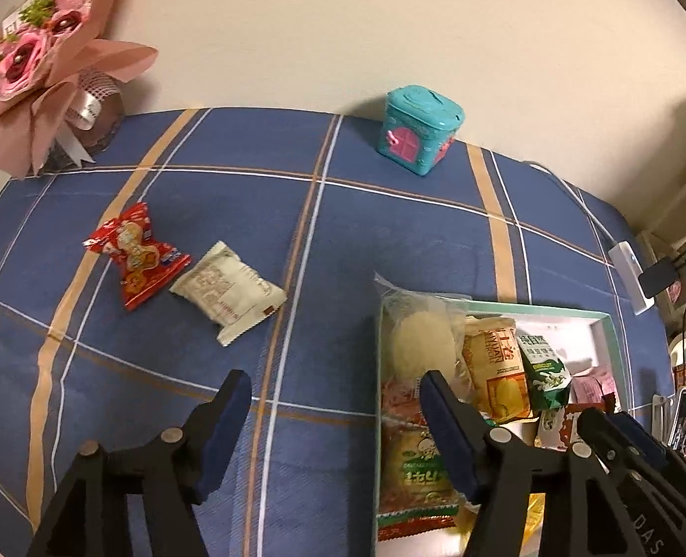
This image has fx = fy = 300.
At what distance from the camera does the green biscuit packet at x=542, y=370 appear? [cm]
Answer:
18.9 centimeters
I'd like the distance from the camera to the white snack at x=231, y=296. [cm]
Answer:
21.8 centimeters
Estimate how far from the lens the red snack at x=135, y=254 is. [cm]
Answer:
20.4 centimeters
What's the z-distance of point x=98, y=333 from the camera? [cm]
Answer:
20.1 centimeters
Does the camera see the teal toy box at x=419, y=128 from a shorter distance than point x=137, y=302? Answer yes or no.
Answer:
No
